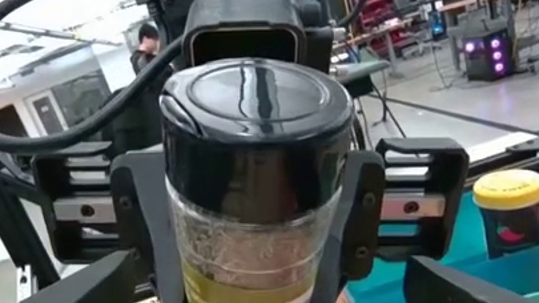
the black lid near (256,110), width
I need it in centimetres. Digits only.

4.0

